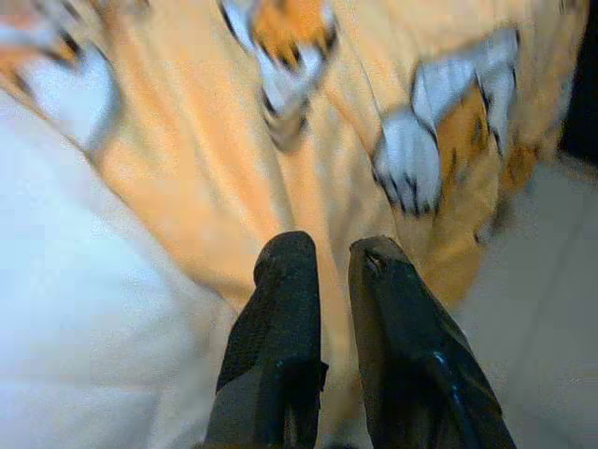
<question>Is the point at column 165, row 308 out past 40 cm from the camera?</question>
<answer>No.</answer>
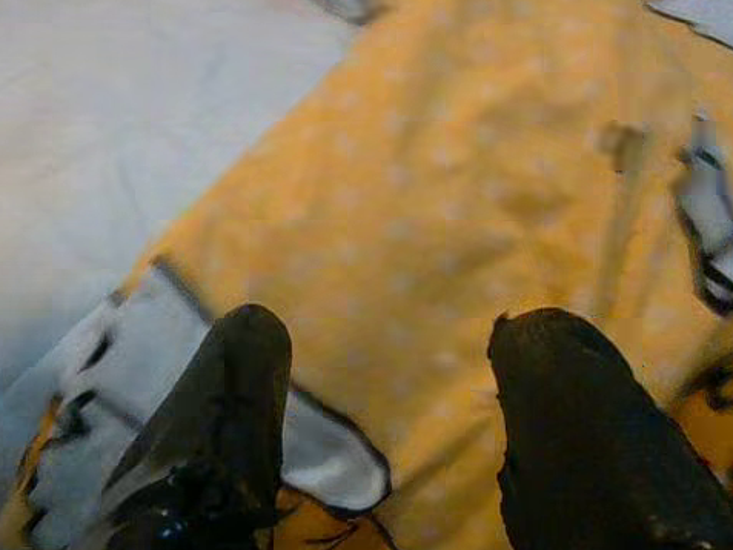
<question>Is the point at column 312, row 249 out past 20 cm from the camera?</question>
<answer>Yes.</answer>
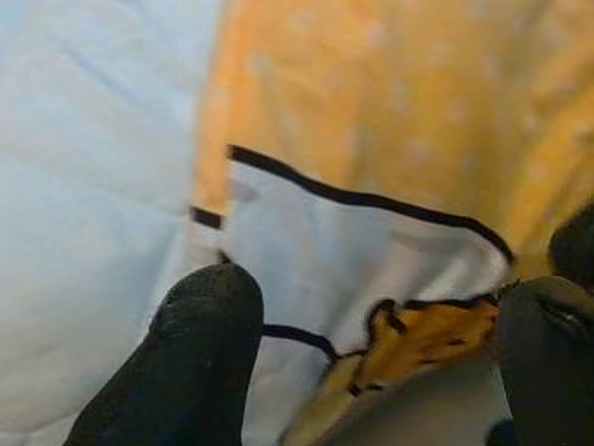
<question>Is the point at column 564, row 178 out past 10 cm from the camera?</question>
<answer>Yes.</answer>
